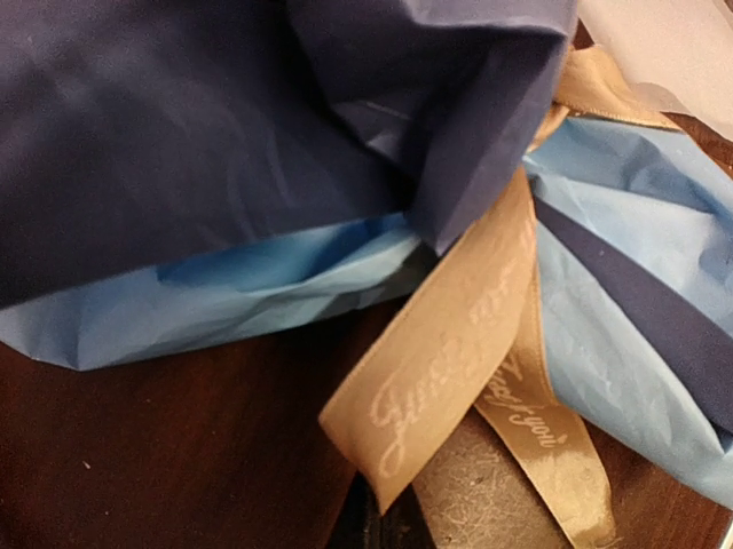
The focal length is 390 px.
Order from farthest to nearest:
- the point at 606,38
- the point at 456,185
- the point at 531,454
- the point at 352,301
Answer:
the point at 606,38 → the point at 531,454 → the point at 352,301 → the point at 456,185

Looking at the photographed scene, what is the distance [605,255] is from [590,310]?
14 mm

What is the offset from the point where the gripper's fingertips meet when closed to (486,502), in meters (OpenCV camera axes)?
(0.039, 0.027, 0.030)

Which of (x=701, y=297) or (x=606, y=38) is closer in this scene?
(x=701, y=297)

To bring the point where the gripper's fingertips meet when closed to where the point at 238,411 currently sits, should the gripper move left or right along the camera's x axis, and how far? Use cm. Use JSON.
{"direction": "left", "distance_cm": 5.0}

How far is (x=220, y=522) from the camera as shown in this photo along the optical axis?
116 millimetres

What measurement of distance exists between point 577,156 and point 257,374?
0.405 ft

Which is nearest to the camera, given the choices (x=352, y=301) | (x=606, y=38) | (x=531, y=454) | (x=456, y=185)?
(x=456, y=185)

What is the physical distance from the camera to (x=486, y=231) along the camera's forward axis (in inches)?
3.00

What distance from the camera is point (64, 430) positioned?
11.9cm

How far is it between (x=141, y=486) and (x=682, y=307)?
0.180 meters

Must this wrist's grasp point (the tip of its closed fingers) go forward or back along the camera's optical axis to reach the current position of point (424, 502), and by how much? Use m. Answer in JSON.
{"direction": "forward", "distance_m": 0.029}

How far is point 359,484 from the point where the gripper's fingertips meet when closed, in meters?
0.015

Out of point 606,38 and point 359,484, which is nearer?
point 359,484

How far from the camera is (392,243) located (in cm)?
8.1

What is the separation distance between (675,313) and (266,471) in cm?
13.1

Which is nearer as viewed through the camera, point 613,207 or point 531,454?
point 613,207

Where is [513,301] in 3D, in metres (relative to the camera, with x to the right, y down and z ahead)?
(0.028, 0.003, 0.074)

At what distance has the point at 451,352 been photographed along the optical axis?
0.071m

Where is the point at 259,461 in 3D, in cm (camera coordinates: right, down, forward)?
(-4.1, 6.2, 12.3)

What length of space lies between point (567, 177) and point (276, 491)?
0.135 meters

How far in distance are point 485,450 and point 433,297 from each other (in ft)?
0.272

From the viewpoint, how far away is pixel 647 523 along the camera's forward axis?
4.69 inches

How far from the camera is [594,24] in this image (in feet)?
0.583

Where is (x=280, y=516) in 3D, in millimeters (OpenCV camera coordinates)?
(-34, 82, 118)

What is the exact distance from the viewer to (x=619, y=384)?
67 millimetres

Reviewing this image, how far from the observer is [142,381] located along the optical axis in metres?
0.127
